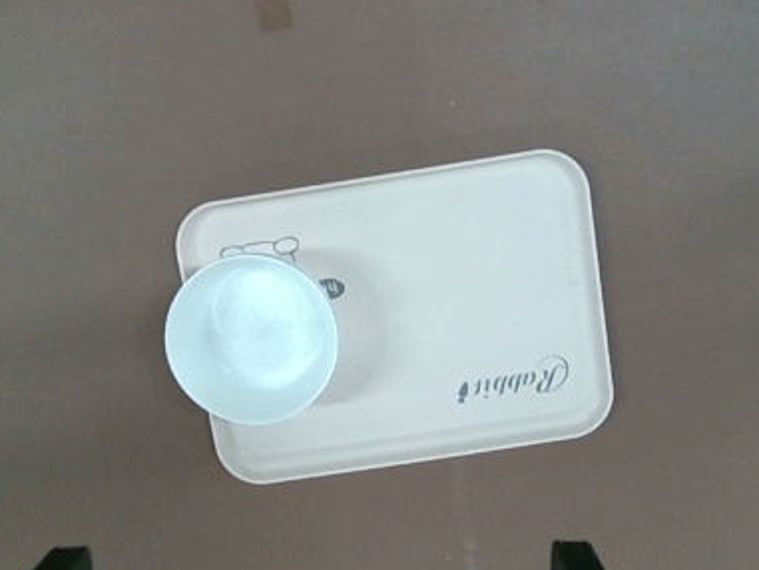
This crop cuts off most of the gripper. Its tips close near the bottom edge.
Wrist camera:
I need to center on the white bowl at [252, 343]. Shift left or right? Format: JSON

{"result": "left"}

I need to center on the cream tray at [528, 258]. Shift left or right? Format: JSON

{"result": "right"}

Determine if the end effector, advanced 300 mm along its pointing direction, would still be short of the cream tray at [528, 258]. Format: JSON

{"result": true}

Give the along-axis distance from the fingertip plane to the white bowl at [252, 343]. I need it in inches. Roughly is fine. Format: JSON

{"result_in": 16}

